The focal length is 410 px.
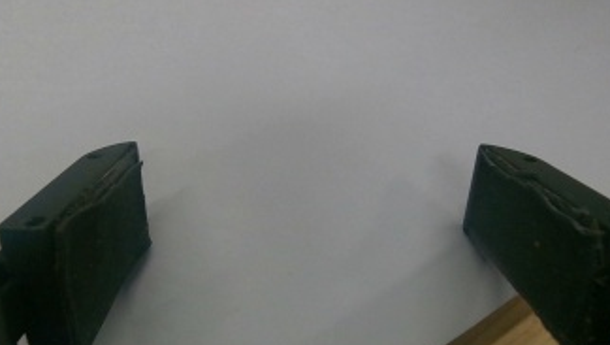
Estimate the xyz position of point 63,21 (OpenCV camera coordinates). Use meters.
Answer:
(-0.089, -0.055, 0.143)

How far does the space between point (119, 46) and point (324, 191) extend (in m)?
0.089

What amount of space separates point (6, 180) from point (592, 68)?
0.621 ft

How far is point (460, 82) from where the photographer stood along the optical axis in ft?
0.455

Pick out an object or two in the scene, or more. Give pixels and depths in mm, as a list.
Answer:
- grey mat (305,89): 131 mm

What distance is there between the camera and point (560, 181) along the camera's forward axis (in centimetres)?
7.1

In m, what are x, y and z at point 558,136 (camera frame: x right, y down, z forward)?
(0.077, -0.011, 0.128)

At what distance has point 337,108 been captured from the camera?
128mm

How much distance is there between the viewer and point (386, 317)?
9.3 centimetres

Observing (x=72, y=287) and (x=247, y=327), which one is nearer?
(x=72, y=287)

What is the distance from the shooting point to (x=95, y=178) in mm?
70

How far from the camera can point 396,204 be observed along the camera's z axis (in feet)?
0.362

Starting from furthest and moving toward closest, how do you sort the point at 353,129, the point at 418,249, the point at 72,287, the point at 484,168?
1. the point at 353,129
2. the point at 418,249
3. the point at 484,168
4. the point at 72,287

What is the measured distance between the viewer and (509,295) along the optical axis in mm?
96

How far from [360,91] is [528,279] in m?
0.078

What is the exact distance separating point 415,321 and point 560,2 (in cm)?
14.9

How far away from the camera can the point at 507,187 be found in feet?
0.248

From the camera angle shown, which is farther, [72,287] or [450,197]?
[450,197]
